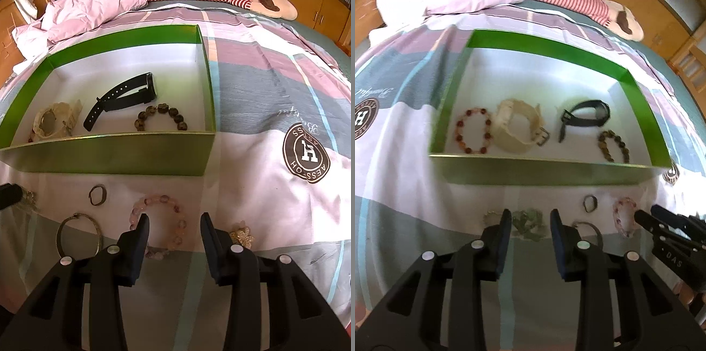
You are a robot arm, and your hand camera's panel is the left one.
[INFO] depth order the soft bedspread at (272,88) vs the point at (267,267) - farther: soft bedspread at (272,88)
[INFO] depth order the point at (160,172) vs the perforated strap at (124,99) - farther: perforated strap at (124,99)
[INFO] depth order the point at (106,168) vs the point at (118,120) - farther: point at (118,120)
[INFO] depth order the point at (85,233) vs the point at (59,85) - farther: point at (59,85)
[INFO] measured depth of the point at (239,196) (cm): 15.0
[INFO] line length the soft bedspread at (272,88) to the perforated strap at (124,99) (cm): 21.6
